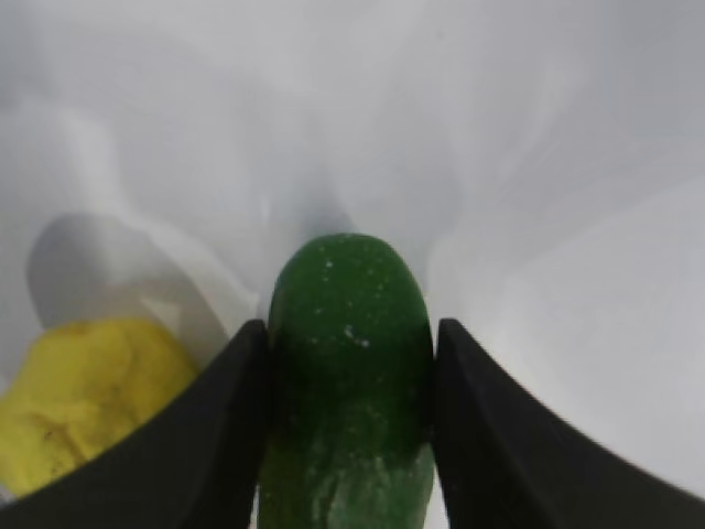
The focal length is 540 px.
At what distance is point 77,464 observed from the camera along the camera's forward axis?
0.363 feet

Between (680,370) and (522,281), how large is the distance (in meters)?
0.048

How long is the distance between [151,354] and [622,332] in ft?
0.383

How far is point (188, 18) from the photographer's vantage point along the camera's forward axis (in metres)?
0.129

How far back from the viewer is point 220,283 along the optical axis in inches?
5.64

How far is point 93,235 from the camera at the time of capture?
142 mm

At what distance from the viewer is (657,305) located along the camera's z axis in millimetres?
139

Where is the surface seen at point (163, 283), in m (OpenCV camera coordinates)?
(-0.051, 0.010, 0.144)

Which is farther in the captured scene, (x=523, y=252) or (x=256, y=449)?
(x=523, y=252)

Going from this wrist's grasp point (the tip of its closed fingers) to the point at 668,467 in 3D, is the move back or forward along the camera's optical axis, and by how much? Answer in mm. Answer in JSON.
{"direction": "forward", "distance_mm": 28}

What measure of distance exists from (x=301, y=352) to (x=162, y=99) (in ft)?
0.236

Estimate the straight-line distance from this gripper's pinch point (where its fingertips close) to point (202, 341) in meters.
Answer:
0.048

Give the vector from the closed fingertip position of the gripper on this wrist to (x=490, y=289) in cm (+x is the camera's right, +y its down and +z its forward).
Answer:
(3.6, -1.4, 1.9)

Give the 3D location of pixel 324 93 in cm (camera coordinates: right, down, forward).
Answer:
(-0.7, -3.7, 13.1)

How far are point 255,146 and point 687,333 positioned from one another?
0.120 meters

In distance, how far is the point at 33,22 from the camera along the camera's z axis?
0.429ft

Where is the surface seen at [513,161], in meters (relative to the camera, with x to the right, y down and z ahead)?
(0.039, -0.020, 0.132)

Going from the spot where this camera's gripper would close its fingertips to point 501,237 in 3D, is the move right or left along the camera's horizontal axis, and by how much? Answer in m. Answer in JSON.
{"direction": "right", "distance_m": 0.038}

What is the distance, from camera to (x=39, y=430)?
0.111 metres

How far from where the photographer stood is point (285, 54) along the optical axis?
0.425 ft

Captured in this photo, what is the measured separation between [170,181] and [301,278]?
0.158ft

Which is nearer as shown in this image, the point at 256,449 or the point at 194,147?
the point at 256,449

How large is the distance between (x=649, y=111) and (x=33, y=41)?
0.486ft

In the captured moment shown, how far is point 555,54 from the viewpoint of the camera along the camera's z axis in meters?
0.127
